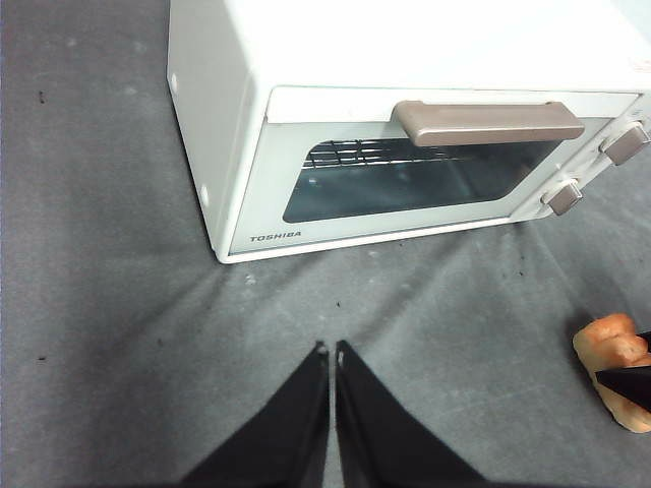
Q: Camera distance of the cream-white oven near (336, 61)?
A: Around 23.3 cm
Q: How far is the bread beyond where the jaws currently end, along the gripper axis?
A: Around 24.2 cm
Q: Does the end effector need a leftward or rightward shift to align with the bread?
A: Right
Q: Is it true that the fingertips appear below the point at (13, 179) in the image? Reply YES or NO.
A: YES
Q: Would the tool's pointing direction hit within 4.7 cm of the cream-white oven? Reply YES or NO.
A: NO
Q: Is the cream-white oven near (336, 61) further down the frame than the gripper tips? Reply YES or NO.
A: NO
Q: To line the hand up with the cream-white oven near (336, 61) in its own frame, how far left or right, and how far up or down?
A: 0.1 cm to the right and 7.7 cm up
